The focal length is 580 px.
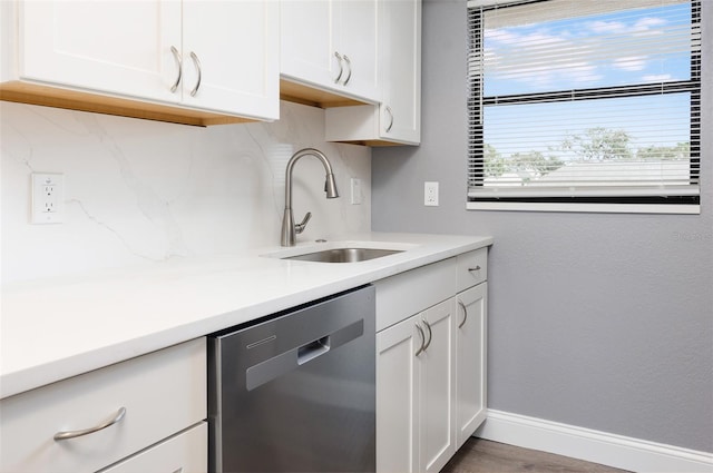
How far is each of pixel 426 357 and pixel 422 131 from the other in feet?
3.90

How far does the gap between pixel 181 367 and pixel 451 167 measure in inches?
75.4

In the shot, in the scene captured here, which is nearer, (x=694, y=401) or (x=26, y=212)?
(x=26, y=212)

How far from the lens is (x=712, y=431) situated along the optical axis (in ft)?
7.32

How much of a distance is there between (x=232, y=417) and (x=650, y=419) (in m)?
1.94

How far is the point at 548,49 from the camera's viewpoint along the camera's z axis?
2.46 metres

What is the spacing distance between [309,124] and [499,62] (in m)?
0.90

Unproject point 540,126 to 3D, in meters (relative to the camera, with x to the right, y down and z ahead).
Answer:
(0.79, -0.47, 2.49)

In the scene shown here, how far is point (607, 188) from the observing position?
2365 mm

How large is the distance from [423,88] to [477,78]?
248 millimetres

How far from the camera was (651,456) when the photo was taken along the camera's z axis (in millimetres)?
2318

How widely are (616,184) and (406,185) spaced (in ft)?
3.00

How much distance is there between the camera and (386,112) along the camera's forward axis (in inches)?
91.4

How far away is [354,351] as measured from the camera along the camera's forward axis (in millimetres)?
1472

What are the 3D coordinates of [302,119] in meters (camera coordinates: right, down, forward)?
(-0.21, -0.46, 2.30)

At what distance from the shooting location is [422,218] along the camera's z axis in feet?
8.99

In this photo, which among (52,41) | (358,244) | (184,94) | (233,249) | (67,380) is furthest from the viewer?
(358,244)

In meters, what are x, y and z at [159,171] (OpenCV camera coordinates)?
(-0.57, -0.19, 1.69)

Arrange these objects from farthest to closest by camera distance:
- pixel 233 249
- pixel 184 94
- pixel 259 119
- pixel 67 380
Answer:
1. pixel 233 249
2. pixel 259 119
3. pixel 184 94
4. pixel 67 380

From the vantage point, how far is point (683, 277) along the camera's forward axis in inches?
88.4

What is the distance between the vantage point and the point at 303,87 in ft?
6.31

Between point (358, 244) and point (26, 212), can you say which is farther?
point (358, 244)
